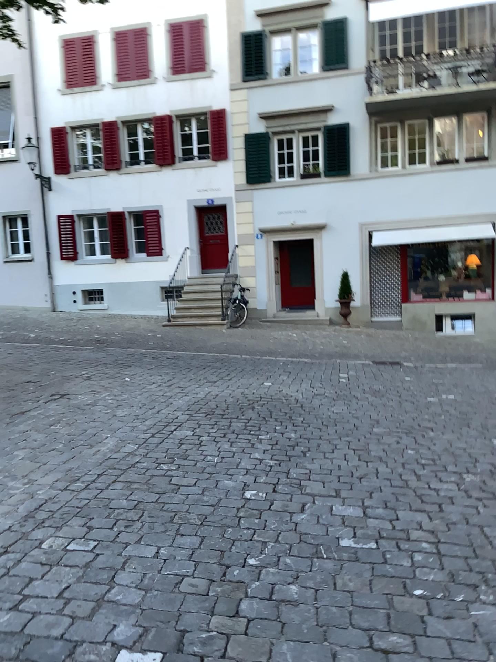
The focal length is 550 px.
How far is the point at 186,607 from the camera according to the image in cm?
220

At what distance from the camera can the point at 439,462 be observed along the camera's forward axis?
12.9 feet

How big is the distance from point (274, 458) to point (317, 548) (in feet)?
4.62

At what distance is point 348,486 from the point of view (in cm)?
351

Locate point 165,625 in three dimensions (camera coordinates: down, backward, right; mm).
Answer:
(1140, -2084, -308)

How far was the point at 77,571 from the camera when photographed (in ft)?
8.08

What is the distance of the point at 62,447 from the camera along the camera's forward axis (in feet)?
13.9

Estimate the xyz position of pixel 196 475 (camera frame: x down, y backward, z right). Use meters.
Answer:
(1.01, -3.67, -0.34)

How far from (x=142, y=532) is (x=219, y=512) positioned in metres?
0.47

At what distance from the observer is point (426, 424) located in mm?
4977

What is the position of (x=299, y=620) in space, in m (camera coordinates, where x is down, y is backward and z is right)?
(1.14, -2.12, 0.20)

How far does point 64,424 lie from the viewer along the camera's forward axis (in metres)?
4.85

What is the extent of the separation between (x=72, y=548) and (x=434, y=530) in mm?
1837

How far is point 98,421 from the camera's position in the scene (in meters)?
4.95

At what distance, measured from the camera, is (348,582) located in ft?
7.82

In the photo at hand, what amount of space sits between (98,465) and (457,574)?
94.9 inches
